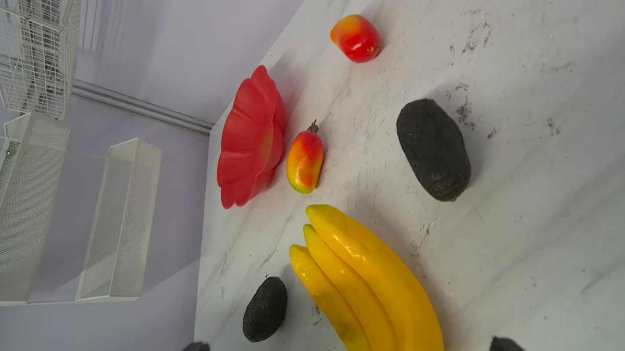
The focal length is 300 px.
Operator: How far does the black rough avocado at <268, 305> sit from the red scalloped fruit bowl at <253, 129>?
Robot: approx. 357 millimeters
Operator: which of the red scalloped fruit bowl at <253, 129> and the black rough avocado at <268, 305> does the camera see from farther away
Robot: the red scalloped fruit bowl
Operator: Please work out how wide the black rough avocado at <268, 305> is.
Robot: approx. 53 millimeters
